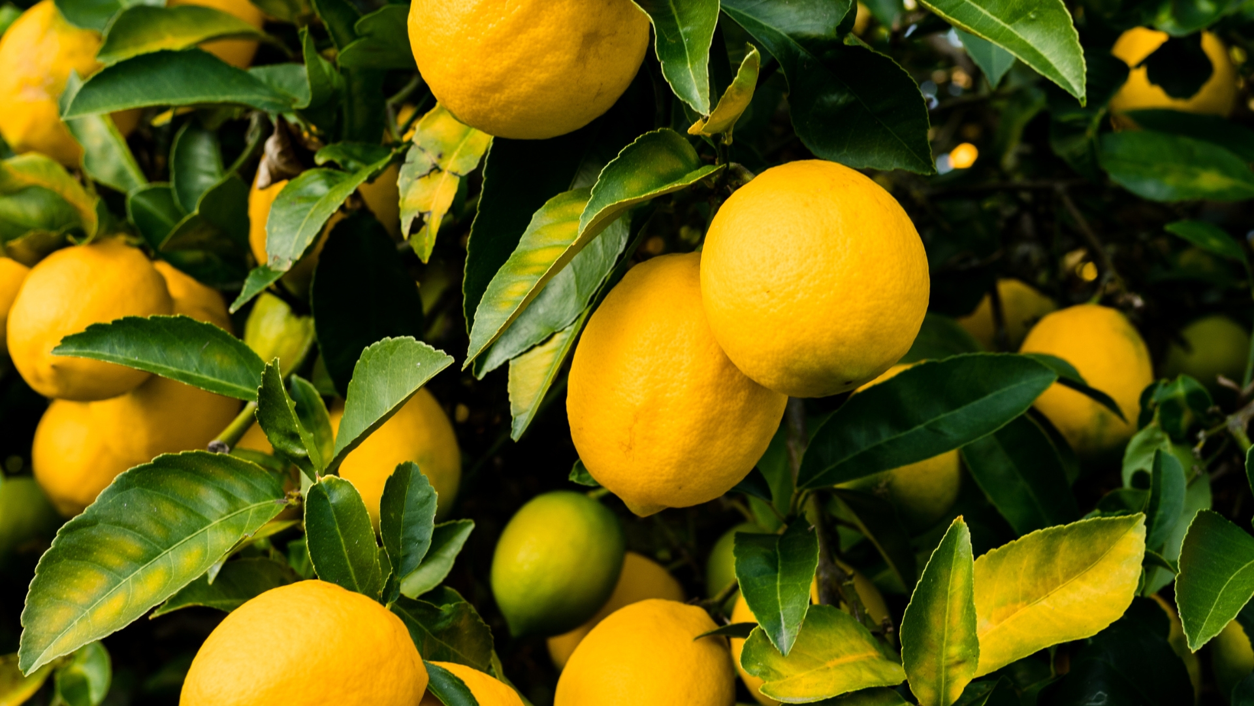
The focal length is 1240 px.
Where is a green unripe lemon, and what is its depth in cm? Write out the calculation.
Position in the image: (556, 563)
Edges: (513, 635), (595, 500)
Apparent size = sqrt((595 - 513)^2 + (635 - 500)^2) = 158 px
Actual size: about 6.2 cm
Depth = focal length * actual size / apparent size = 1240 * 6.2 / 158 = 48.7 cm
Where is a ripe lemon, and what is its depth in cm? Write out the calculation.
Position in the image: (663, 396)
Edges: (633, 268), (689, 504)
Apparent size = sqrt((689 - 633)^2 + (504 - 268)^2) = 243 px
Actual size: about 7.1 cm
Depth = focal length * actual size / apparent size = 1240 * 7.1 / 243 = 36.2 cm
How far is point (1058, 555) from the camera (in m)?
0.366
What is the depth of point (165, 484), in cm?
38.3
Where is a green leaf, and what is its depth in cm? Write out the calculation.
Position in the image: (142, 546)
Edges: (19, 650), (257, 466)
Apparent size = sqrt((257 - 19)^2 + (650 - 466)^2) = 301 px
Actual size: about 9.0 cm
Depth = focal length * actual size / apparent size = 1240 * 9.0 / 301 = 37.1 cm
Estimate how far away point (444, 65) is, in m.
0.358
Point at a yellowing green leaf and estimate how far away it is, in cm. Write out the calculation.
Position in the image: (1056, 587)
Edges: (977, 633), (1144, 533)
Apparent size = sqrt((1144 - 977)^2 + (633 - 533)^2) = 195 px
Actual size: about 5.7 cm
Depth = focal length * actual size / apparent size = 1240 * 5.7 / 195 = 36.2 cm
